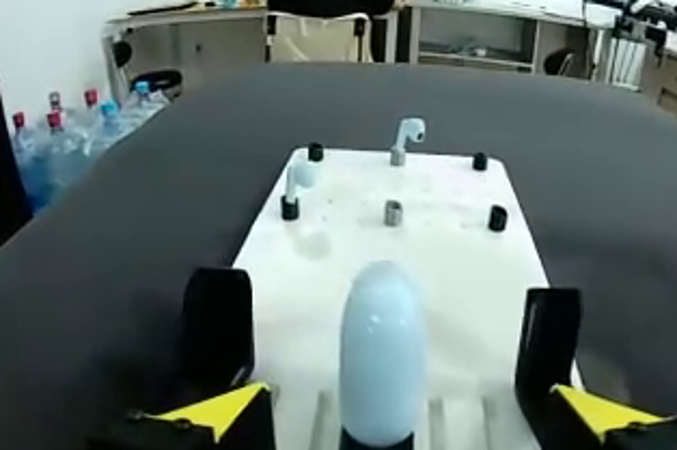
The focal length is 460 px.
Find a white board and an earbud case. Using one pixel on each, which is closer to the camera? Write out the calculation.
White board: pixel (449, 233), depth ≈ 25.5 cm
Earbud case: pixel (380, 352), depth ≈ 11.1 cm
Depths: 11.1 < 25.5
Closer: earbud case
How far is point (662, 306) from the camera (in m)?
0.215
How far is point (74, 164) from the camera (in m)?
1.313
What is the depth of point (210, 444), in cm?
7.0
